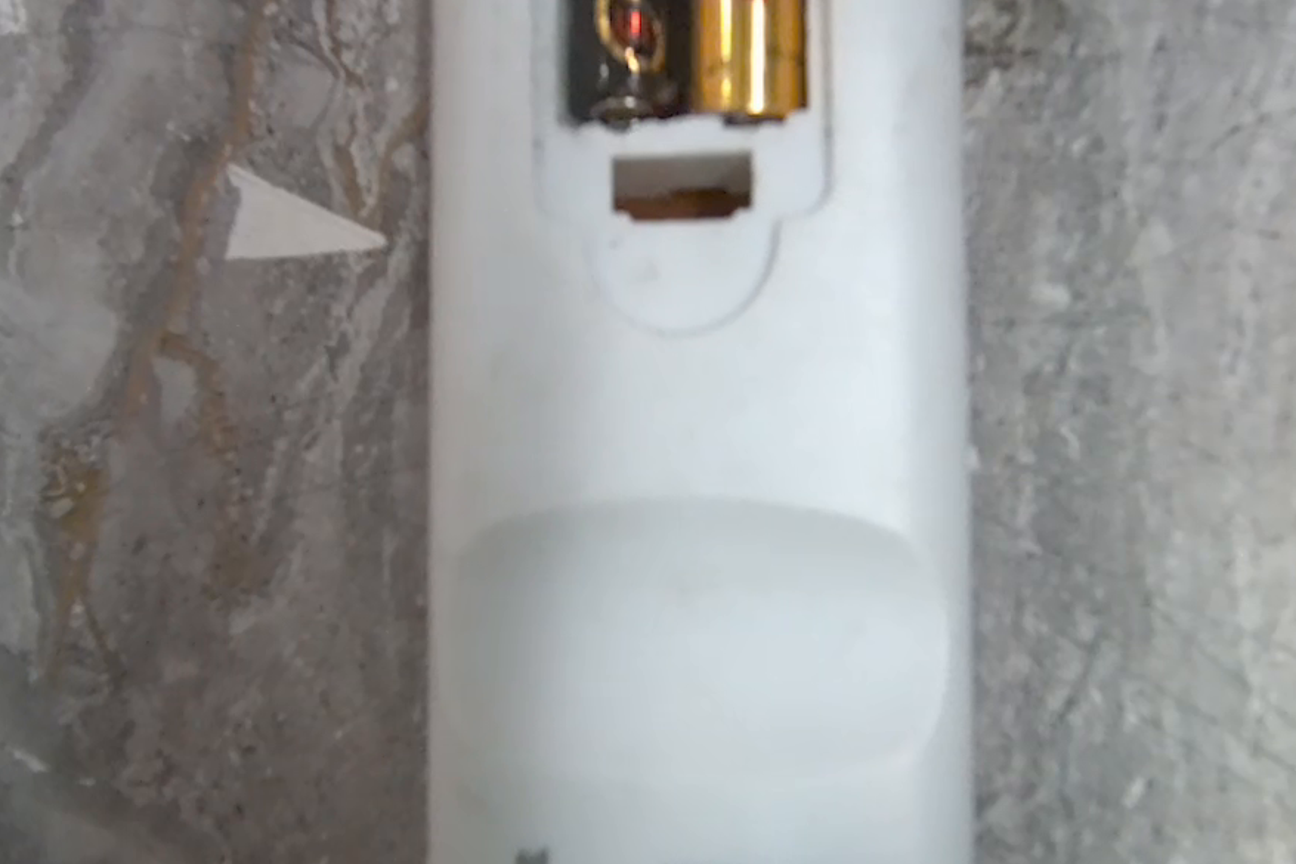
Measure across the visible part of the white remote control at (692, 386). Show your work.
Physical span ≈ 4.6 cm
Opposite edges: (432, 386), (968, 387)
Span in pixels = √((968 - 432)² + (387 - 386)²) = 536 px
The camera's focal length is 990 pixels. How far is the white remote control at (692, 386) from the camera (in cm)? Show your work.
Depth = focal length × physical span / span in pixels = 990 × 4.6 / 536 = 8.5 cm
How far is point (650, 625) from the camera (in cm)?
8.2
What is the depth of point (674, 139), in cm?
8.4
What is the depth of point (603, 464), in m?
0.083
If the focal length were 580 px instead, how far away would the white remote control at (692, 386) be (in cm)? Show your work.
Depth = focal length × physical span / span in pixels = 580 × 4.6 / 536 = 5.0 cm
